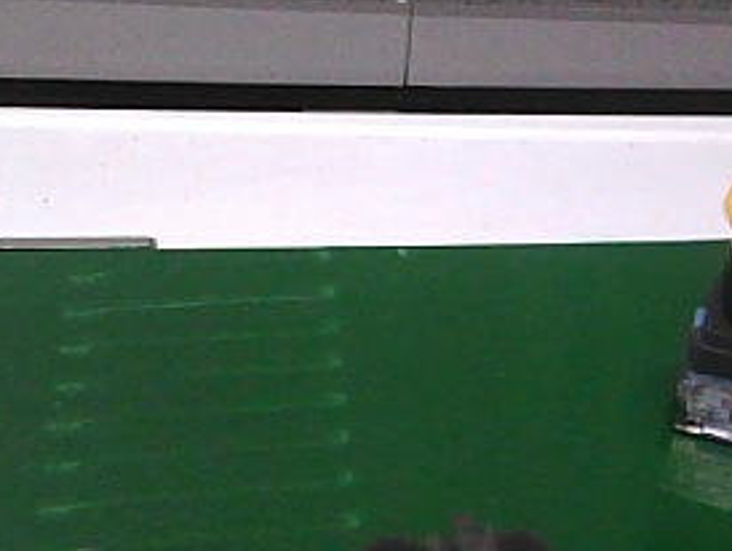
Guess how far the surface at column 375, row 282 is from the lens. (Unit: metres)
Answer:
About 0.409 metres
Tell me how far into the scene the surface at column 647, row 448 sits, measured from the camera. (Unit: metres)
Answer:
About 0.360 metres
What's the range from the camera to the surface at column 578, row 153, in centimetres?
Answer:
About 58.7 centimetres
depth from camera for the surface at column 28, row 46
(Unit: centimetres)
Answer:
About 57.9 centimetres
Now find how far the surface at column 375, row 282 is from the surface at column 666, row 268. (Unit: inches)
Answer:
About 3.8 inches
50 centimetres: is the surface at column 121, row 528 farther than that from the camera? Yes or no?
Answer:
No
